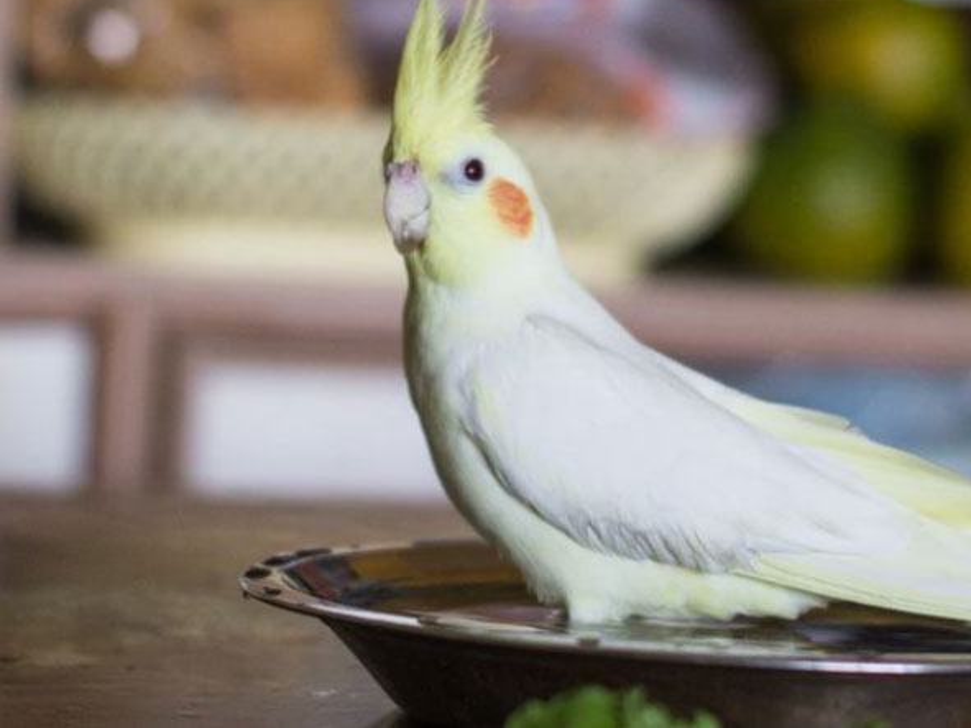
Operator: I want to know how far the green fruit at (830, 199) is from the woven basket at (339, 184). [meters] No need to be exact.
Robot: Roughly 0.2 m
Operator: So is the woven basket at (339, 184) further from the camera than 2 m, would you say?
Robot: No
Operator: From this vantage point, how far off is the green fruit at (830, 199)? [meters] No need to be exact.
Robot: Roughly 1.3 m
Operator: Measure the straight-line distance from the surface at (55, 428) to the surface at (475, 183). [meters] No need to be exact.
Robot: Roughly 0.7 m
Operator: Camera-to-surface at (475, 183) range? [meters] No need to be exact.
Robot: Roughly 0.6 m
